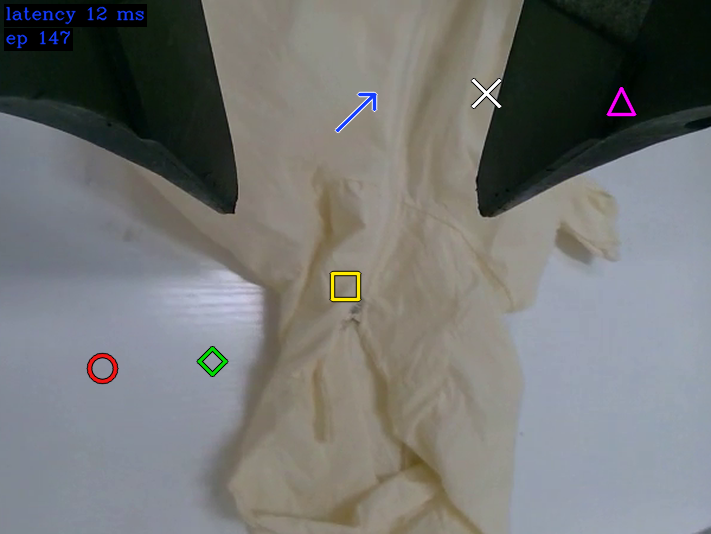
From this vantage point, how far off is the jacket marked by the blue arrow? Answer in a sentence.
It's 34.3 centimetres away.

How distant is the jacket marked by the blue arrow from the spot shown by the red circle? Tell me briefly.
~25.6 centimetres

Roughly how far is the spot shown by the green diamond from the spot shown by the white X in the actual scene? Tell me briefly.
Straight line: 30.0 centimetres.

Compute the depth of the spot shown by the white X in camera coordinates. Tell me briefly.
Depth: 38.6 centimetres.

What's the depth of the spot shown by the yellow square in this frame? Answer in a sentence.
The spot shown by the yellow square sits about 29.3 centimetres away.

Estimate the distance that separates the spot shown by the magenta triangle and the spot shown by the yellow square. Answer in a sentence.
I'd say 22.7 centimetres.

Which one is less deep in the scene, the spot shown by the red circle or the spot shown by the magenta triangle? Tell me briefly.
Going with the spot shown by the magenta triangle.

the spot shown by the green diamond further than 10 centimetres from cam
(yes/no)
yes

